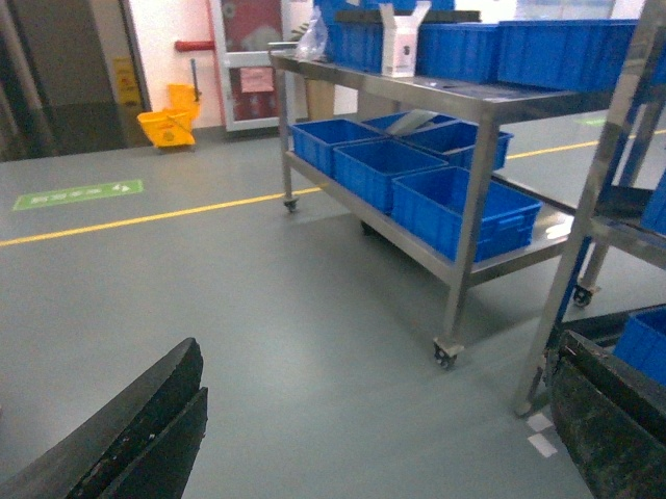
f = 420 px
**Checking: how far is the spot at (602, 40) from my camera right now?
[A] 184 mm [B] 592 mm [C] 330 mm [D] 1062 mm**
[D] 1062 mm

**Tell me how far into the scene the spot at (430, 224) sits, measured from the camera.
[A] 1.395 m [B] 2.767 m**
[A] 1.395 m

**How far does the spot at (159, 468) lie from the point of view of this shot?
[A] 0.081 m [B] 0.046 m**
[A] 0.081 m

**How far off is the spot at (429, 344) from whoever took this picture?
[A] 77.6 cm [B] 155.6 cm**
[B] 155.6 cm

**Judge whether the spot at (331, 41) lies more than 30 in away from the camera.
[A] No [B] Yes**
[B] Yes

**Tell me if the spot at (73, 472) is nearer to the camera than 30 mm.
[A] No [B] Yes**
[A] No

